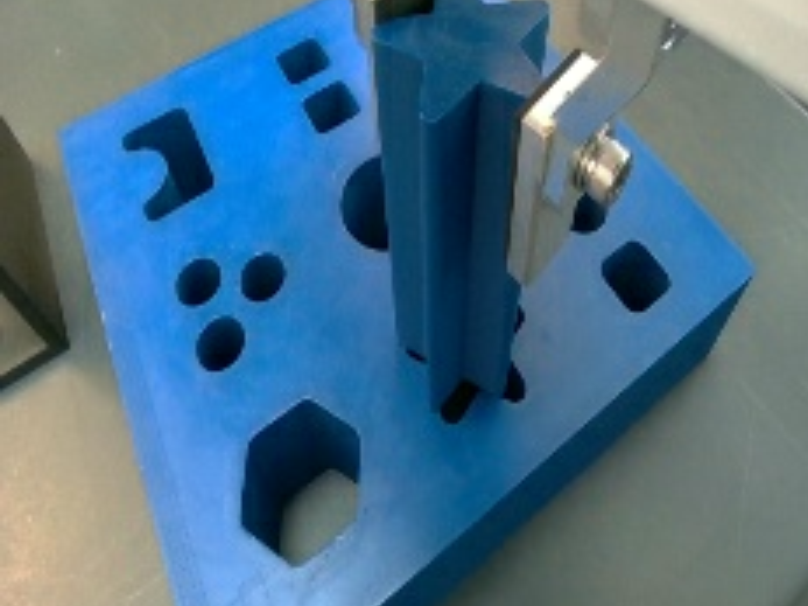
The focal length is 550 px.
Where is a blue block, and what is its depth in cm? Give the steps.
Location: (218, 201)
Edge pixels: (121, 98), (508, 531)
Span in the image = √((508 - 121)² + (531 - 98)²) = 581 px
True span ≈ 23.8 cm
Distance from the camera = focal length · true span / span in the image = 550 · 23.8 / 581 = 22.5 cm
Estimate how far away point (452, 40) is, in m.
0.123
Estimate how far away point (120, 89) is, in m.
0.351
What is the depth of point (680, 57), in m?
0.352
